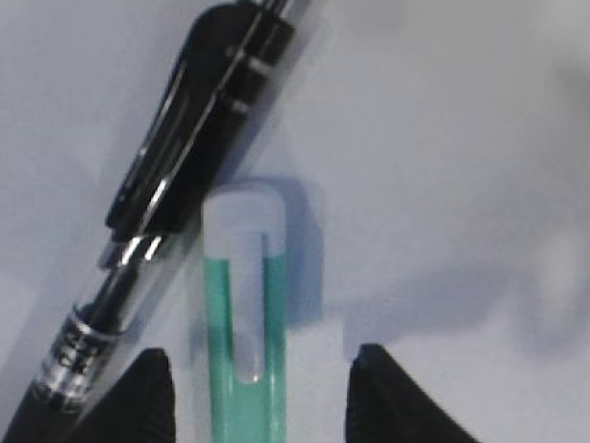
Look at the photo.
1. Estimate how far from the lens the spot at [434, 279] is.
13.4 cm
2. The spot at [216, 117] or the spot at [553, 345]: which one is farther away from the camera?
the spot at [553, 345]
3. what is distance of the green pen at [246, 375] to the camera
12.2 cm
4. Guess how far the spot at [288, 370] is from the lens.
13.7 cm
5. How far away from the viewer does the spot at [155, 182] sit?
11.5 cm
